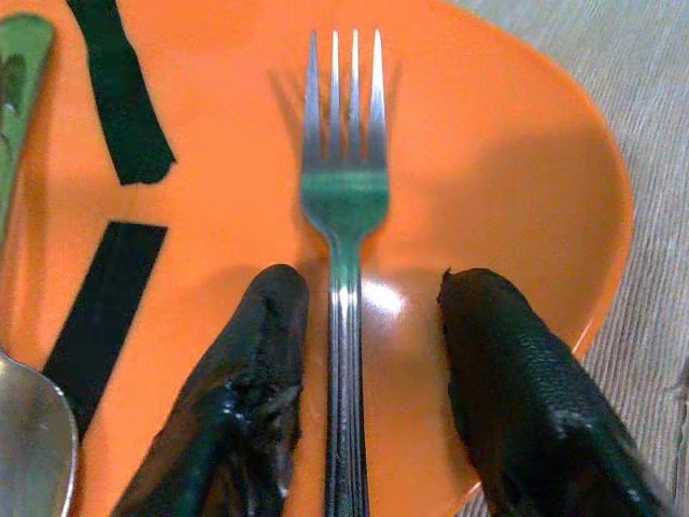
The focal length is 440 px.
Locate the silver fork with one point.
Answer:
[345, 193]
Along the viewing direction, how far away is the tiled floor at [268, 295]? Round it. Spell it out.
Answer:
not found
